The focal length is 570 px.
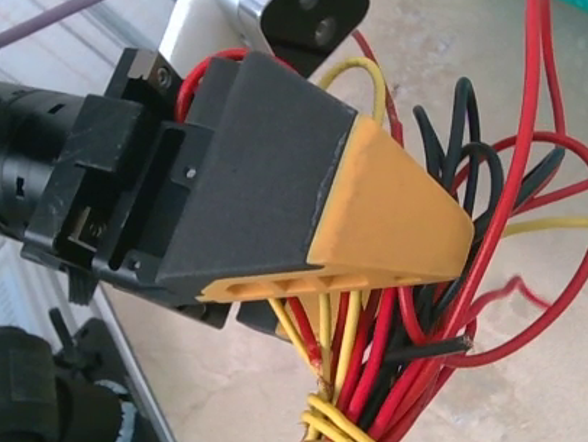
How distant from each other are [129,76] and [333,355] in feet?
0.293

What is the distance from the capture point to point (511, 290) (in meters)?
0.343

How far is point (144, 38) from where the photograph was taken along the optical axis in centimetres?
62.1

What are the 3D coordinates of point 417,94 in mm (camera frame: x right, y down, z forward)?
(93, -94, 436)

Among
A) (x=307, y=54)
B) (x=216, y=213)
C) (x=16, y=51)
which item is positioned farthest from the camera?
(x=16, y=51)

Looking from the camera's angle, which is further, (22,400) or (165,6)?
(165,6)

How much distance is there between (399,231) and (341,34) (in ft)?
0.349

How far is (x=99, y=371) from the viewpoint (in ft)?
1.595

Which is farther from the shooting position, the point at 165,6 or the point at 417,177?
the point at 165,6

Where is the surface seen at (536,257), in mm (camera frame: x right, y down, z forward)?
(147, 22, 344)

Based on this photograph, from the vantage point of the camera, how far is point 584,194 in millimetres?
344

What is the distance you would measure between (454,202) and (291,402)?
29.1 centimetres

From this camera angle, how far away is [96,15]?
0.583 meters

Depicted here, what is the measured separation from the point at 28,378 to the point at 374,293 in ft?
1.010

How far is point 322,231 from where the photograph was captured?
0.385 feet

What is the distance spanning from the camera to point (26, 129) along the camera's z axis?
0.181 metres

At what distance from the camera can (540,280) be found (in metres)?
0.337

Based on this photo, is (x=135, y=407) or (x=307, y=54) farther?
(x=135, y=407)

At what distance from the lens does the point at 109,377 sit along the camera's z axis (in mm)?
477

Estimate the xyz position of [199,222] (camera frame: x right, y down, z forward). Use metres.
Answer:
(-0.021, 0.000, 0.127)

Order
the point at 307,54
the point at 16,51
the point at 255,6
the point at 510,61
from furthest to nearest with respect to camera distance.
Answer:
the point at 16,51 → the point at 510,61 → the point at 307,54 → the point at 255,6

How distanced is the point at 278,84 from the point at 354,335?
0.198 ft

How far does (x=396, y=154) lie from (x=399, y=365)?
48mm
